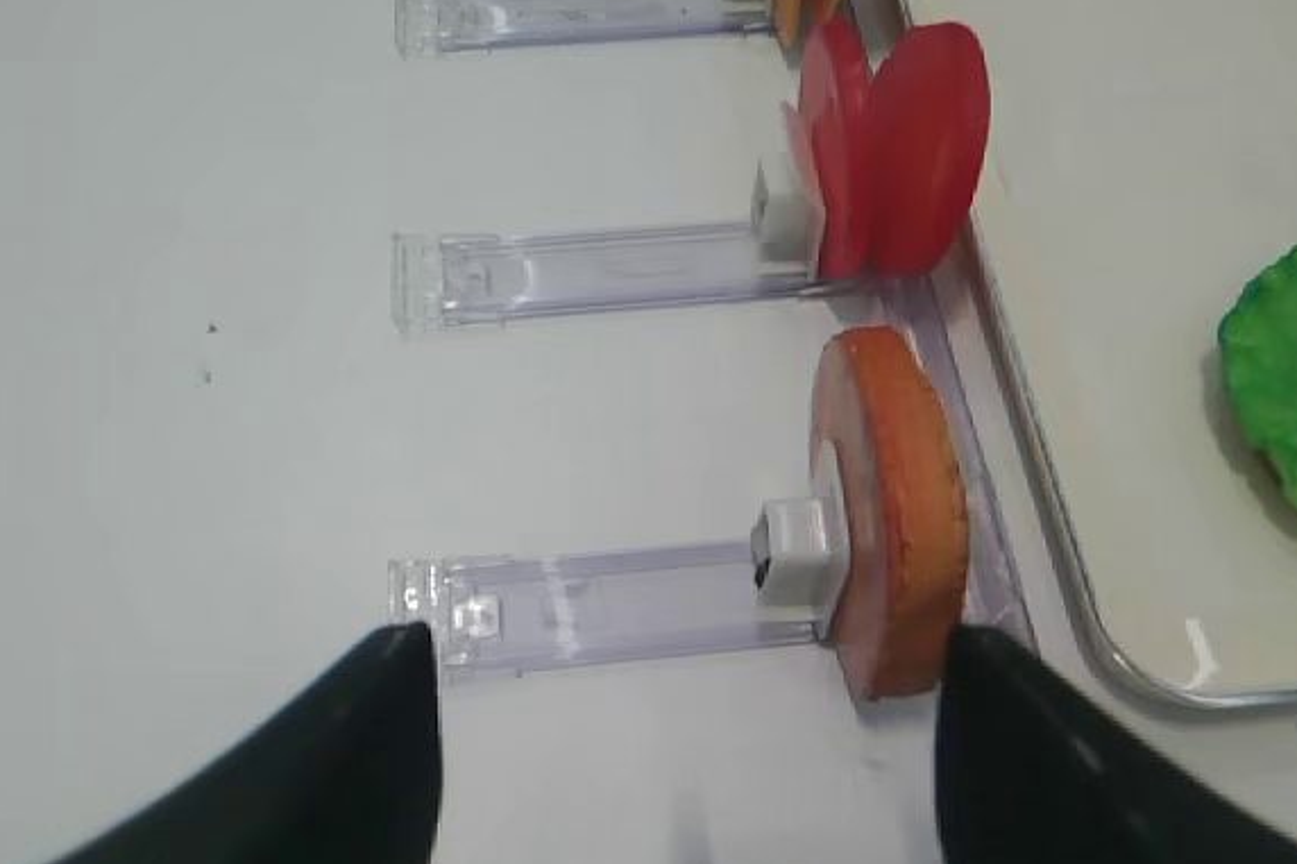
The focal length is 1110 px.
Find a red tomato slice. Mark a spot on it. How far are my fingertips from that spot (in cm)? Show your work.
Where the fingertips would meet: pixel (690, 666), depth ≈ 12.1 cm
Red tomato slice: pixel (837, 64), depth ≈ 34.0 cm
Ahead = object depth − fingertip depth = 34.0 − 12.1 = 21.9 cm
Right of the fingertips ≈ 4.7 cm
Down from the fingertips ≈ -13.3 cm
Total distance = √(ahead² + right² + down²) = √(21.9² + 4.7² + (-13.3)²) = 26.0 cm
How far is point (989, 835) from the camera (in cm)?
10.2
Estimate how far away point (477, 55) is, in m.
0.45
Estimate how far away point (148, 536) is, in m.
0.34
